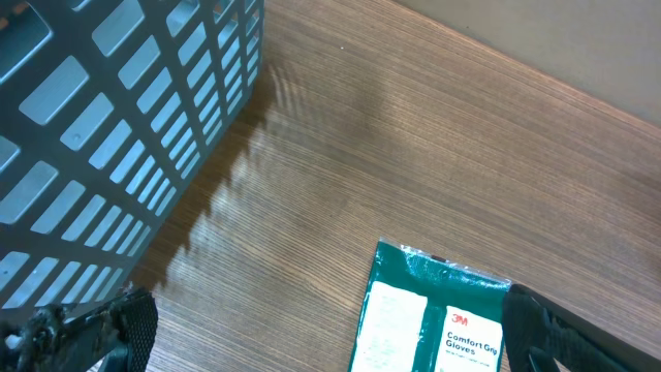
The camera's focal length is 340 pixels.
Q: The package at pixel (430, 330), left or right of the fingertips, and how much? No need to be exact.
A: From here, 0.09 m to the right.
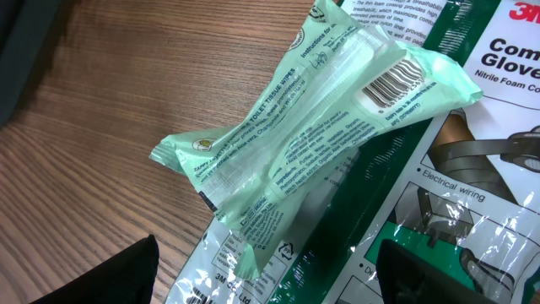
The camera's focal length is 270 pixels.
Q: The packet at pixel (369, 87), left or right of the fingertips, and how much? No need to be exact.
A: From here, 0.04 m to the right.
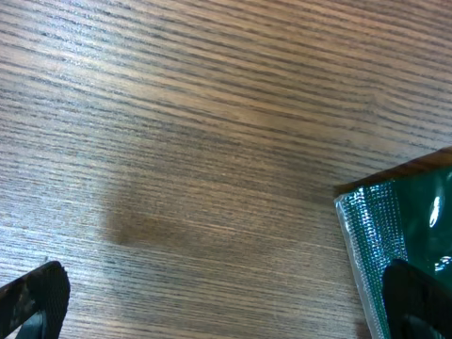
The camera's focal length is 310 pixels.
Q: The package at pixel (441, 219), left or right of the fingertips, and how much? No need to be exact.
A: From here, 0.08 m to the right.
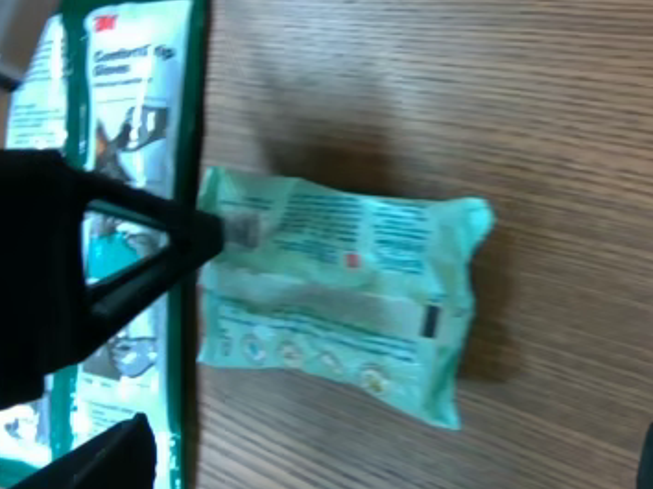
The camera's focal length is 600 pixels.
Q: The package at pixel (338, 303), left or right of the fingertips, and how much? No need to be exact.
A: From here, 0.02 m to the left.
